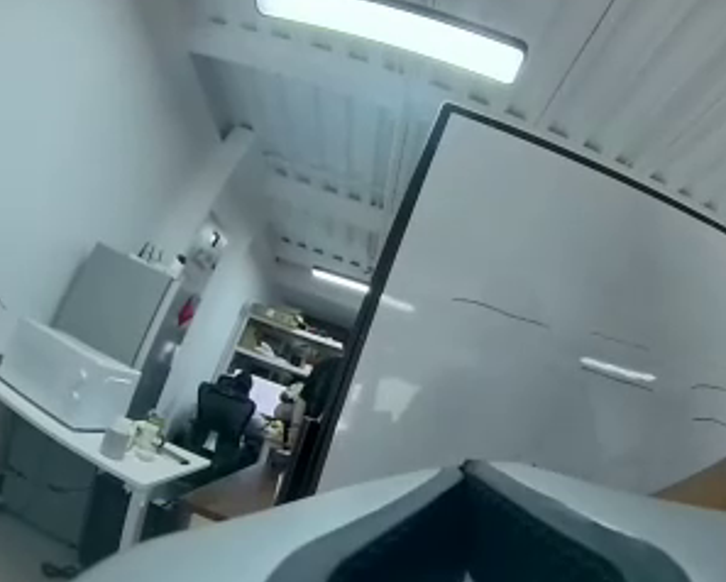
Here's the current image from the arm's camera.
Operator: how far apart the surface at (316, 343) and the surface at (272, 182)
Round it.
Robot: about 159 cm
Operator: What's the depth of the surface at (514, 23) in this frame? Round it.
Robot: about 139 cm
Operator: How much greater is the camera distance to the surface at (724, 211) than to the surface at (561, 309)? Round it.
Robot: about 114 cm
Operator: Is the surface at (675, 162) less than 300 cm away from where the picture was taken?
Robot: yes
Operator: distance camera the surface at (697, 3)
Round it.
Robot: about 85 cm
Operator: Give me the direct distance from the surface at (675, 162) to the surface at (561, 309). Round it.
Robot: about 200 cm
